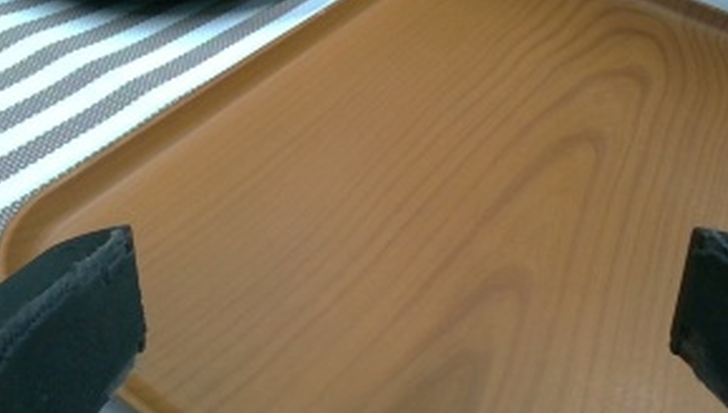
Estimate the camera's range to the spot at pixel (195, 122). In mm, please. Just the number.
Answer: 222
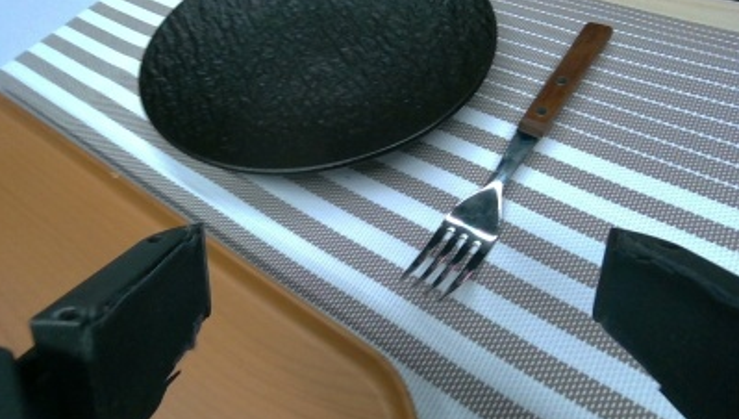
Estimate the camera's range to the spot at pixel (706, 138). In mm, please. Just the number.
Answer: 200
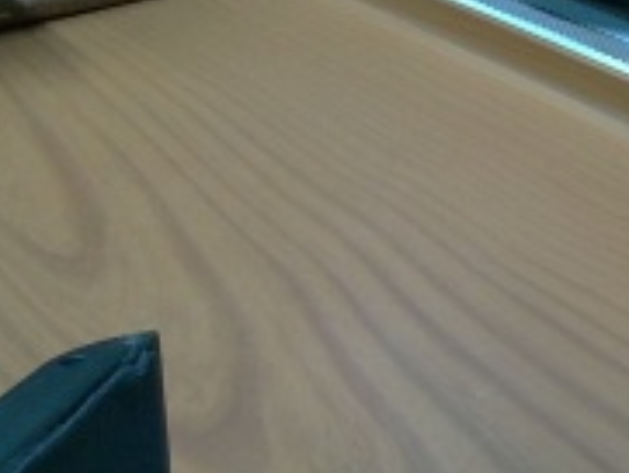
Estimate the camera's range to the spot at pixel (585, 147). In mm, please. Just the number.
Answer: 206
